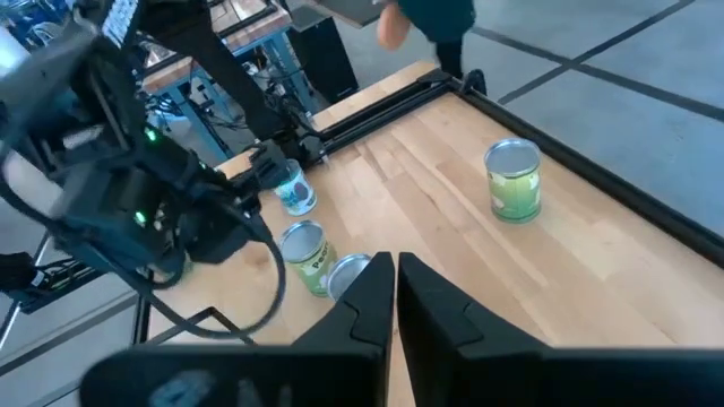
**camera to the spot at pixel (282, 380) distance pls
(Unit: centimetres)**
3.4

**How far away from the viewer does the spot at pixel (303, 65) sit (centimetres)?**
270.8

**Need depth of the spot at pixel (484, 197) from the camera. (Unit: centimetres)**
56.4

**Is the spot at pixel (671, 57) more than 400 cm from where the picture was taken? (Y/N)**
N

